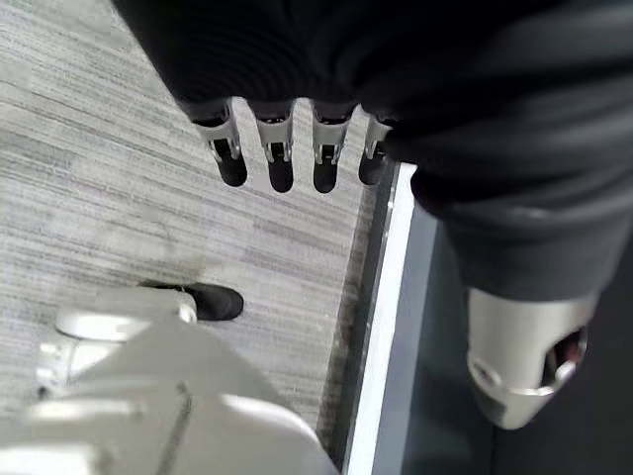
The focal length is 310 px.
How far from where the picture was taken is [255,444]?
90mm

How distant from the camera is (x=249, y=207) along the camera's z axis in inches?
25.34

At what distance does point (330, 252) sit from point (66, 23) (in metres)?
0.644

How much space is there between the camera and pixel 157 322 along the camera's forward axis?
24.5 centimetres

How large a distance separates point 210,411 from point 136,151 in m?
0.604

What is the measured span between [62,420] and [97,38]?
0.724 m

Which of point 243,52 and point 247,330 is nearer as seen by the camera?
point 243,52

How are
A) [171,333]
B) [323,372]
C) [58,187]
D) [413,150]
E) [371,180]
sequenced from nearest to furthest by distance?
[413,150]
[371,180]
[171,333]
[58,187]
[323,372]

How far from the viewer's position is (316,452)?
0.106 metres

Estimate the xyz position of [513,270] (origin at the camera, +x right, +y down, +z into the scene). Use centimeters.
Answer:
(3.1, 0.2, 5.0)

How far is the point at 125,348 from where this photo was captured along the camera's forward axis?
17.6 cm

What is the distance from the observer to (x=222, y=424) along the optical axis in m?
0.095

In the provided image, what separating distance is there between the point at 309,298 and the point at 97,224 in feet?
1.361

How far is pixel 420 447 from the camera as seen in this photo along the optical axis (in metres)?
0.606

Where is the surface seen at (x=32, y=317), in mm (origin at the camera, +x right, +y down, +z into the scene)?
(-462, 98, 490)

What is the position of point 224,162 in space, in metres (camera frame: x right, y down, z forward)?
(-0.052, -0.049, 0.162)

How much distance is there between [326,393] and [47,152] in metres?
0.688

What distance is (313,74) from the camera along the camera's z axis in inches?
2.52

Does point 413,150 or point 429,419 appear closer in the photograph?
point 413,150

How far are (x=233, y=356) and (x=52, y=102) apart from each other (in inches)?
24.45

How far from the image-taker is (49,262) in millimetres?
504

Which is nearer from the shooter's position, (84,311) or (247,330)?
(84,311)

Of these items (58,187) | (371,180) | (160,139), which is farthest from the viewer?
(160,139)
